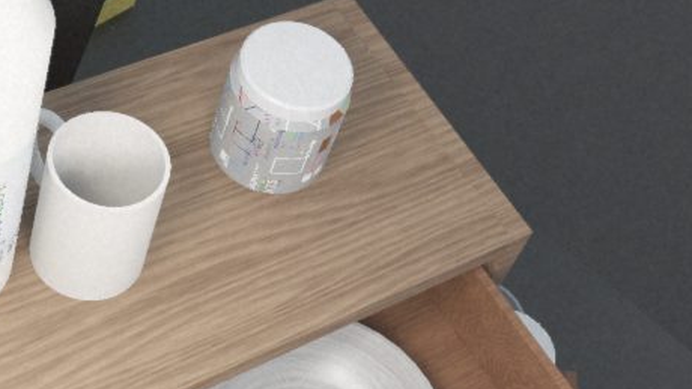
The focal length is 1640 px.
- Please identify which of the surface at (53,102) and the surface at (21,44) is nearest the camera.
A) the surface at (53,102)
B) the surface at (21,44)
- B
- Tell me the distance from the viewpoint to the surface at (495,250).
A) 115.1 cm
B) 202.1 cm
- A
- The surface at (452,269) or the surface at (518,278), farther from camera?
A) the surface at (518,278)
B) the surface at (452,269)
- A
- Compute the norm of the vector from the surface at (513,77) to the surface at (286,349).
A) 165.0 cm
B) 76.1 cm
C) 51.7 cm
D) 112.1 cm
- A
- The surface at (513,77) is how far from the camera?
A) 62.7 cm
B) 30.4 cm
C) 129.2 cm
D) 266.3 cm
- D
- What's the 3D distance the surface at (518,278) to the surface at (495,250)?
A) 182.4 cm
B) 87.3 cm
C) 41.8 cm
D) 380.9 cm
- C
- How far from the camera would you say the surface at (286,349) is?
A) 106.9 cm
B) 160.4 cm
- A
